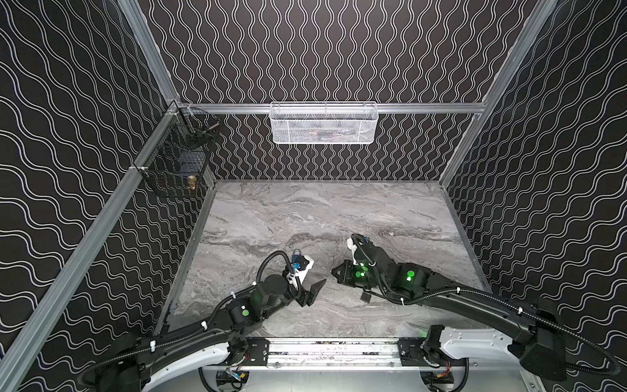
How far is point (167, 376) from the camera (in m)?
0.524
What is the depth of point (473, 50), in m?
0.812
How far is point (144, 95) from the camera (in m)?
0.772
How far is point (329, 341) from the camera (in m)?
0.790
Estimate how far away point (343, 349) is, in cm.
77.0
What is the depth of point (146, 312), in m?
0.791
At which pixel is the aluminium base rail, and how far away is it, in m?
(337, 354), 0.769 m
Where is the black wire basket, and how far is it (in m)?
(183, 145), 1.012 m
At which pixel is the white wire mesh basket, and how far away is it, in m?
(307, 119), 0.605 m
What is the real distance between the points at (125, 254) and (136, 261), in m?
0.061
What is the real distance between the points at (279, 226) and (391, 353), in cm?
61.4
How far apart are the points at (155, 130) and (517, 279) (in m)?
1.308
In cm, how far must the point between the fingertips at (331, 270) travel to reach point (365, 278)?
15.2
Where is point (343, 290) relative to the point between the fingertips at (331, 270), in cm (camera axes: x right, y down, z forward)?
5.2, 10.8, 13.6
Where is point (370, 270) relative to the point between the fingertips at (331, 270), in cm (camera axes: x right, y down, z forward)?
7.5, -4.8, -18.8
